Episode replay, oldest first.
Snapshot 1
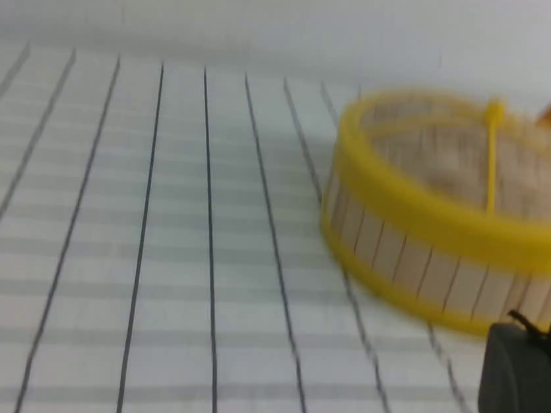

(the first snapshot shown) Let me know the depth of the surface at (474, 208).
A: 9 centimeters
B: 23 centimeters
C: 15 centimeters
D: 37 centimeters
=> D
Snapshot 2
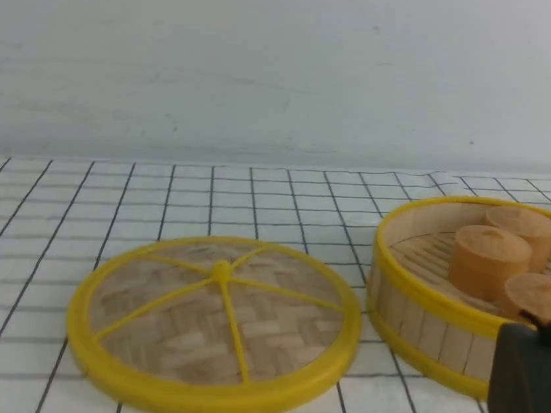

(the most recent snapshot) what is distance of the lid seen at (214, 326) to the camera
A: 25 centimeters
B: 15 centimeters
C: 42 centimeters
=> C
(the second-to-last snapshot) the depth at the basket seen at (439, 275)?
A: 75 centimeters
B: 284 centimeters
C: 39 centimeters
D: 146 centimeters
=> C
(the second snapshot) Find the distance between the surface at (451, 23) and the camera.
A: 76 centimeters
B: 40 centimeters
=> A
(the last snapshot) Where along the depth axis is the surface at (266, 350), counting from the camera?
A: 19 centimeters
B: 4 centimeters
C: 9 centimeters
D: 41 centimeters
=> D
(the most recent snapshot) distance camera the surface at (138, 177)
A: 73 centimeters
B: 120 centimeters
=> A
